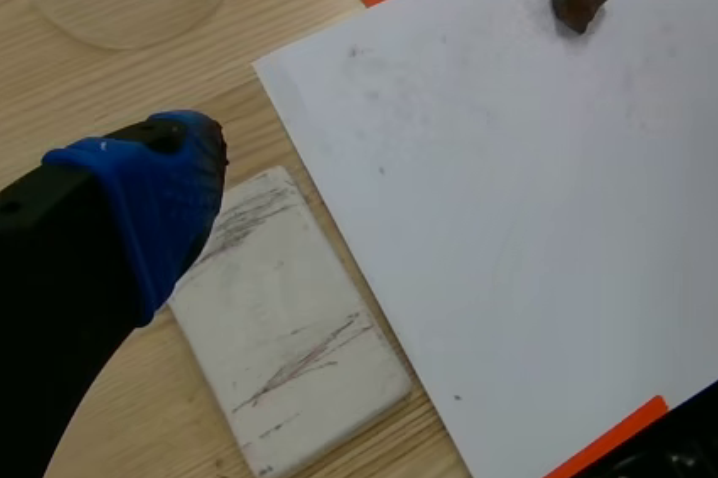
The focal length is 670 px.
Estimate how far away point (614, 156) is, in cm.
28.9
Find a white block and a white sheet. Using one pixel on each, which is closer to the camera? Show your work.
White block: pixel (289, 325), depth ≈ 24.7 cm
White sheet: pixel (602, 173), depth ≈ 28.6 cm
Compare the depths: 24.7 < 28.6
Closer to the camera: white block
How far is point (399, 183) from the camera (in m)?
0.279
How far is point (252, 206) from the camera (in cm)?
26.0
